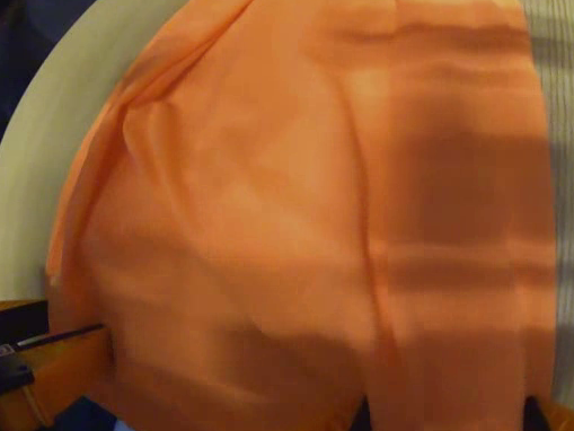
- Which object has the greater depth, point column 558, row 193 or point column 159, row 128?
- Point column 159, row 128.
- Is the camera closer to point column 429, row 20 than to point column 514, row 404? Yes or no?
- No.
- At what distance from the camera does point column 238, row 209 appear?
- 15.6 centimeters.
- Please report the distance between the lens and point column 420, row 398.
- 11.1 centimeters.
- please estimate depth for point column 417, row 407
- 11.0 centimeters.
